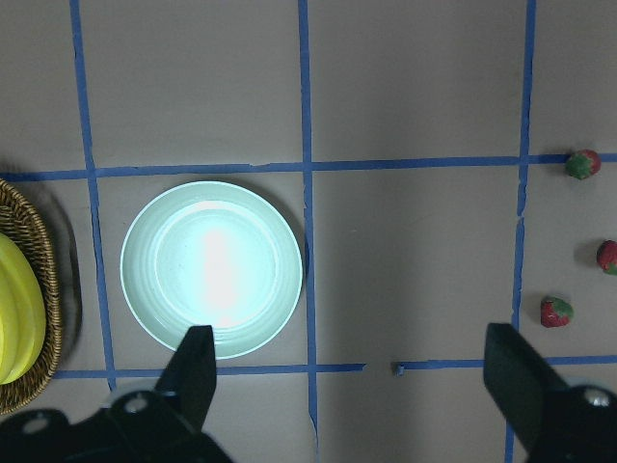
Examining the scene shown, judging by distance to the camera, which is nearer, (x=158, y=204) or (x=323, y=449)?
(x=158, y=204)

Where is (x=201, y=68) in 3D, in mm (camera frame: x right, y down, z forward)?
(-121, -170, 475)

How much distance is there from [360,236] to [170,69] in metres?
0.271

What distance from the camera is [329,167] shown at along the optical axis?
1.618ft

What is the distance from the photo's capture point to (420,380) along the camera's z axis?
534 millimetres

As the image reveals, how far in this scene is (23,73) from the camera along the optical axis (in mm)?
474

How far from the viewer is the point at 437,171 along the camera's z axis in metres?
0.495

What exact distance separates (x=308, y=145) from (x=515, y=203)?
0.238 meters

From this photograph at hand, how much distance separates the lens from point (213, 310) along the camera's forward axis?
0.510 m

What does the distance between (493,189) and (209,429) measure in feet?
1.422

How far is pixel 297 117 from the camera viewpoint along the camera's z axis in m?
0.484

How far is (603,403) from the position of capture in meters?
0.095

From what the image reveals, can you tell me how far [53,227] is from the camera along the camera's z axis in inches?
19.70

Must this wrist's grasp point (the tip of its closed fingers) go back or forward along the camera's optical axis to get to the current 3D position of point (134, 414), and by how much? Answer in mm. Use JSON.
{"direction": "back", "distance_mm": 63}

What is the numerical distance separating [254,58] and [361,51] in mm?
113

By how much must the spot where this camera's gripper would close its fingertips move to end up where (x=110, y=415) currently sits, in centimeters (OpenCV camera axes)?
(-5.6, 0.1, -6.3)

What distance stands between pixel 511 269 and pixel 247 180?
31.5cm

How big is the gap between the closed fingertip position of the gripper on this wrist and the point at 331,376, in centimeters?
39.6

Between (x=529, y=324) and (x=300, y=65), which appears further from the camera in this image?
(x=529, y=324)

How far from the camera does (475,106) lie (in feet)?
1.590

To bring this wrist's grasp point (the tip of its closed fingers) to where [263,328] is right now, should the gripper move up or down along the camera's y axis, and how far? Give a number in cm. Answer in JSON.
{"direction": "down", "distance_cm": 7.2}

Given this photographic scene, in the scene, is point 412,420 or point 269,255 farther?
point 412,420

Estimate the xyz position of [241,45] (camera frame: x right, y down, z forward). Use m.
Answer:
(-0.079, -0.192, 0.472)

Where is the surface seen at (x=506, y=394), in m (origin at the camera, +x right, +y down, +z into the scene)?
(0.054, 0.047, 0.128)

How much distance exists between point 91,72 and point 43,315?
0.867ft
